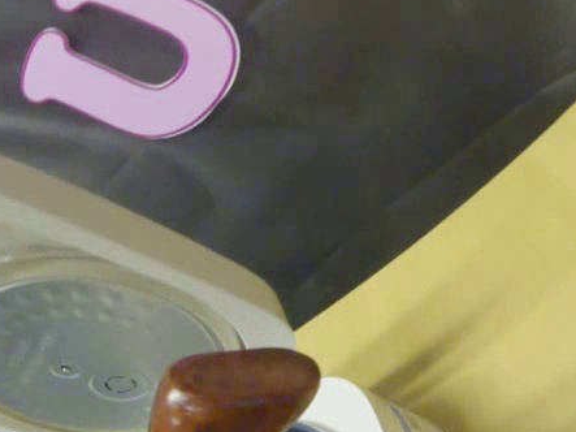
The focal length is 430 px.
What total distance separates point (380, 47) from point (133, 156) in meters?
0.409

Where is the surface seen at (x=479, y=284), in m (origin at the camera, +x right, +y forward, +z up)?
(0.216, 0.429, -0.076)

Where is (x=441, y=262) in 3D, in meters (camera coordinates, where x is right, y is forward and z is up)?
(0.196, 0.504, -0.059)

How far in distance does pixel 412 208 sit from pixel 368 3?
0.356m

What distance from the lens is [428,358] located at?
41.6cm

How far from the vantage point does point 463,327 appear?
1.336 feet

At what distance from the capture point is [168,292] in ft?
0.690

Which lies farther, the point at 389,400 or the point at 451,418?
the point at 389,400

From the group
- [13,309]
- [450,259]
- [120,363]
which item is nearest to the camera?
[13,309]

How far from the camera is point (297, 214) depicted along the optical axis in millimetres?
670

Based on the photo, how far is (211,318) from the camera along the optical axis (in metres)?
0.226

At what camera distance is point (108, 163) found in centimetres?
61.5

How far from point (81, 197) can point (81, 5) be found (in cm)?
47.9

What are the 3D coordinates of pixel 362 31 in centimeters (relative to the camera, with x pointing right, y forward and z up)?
(11.1, 50.8, 27.7)

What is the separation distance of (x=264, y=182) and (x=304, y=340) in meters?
0.281

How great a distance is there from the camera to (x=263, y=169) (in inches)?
24.77

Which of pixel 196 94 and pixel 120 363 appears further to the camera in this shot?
pixel 196 94

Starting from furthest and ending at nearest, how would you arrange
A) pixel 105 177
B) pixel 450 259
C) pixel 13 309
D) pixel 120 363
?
pixel 105 177 → pixel 450 259 → pixel 120 363 → pixel 13 309

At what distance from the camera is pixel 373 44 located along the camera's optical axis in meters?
0.518

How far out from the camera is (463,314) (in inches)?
16.53

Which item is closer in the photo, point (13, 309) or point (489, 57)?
point (13, 309)

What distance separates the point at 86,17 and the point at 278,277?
22.56 inches

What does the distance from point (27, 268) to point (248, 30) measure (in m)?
0.466
